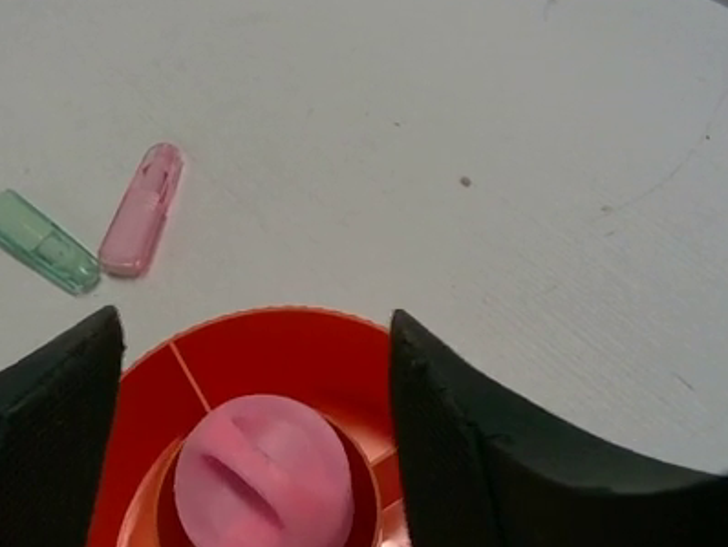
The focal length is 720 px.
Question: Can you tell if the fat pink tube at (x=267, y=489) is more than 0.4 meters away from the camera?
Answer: No

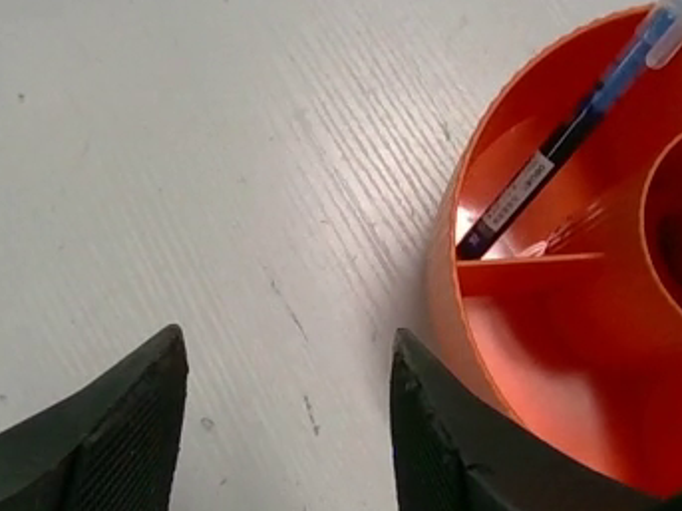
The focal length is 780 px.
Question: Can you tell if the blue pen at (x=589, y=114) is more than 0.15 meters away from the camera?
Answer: Yes

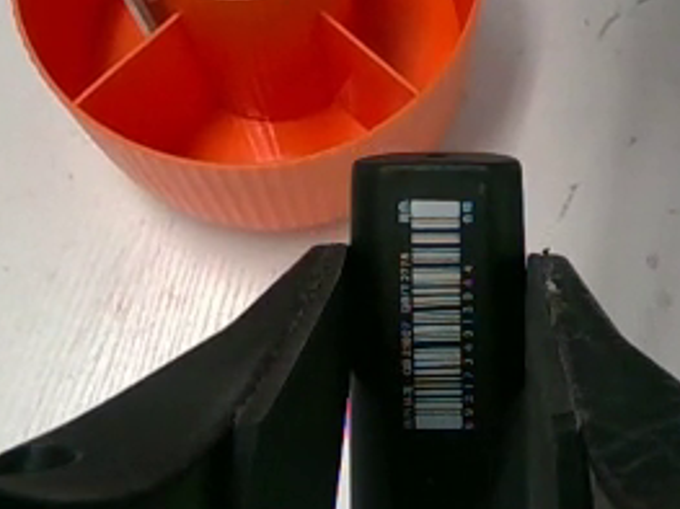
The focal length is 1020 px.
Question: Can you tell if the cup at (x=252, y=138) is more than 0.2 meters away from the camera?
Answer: Yes

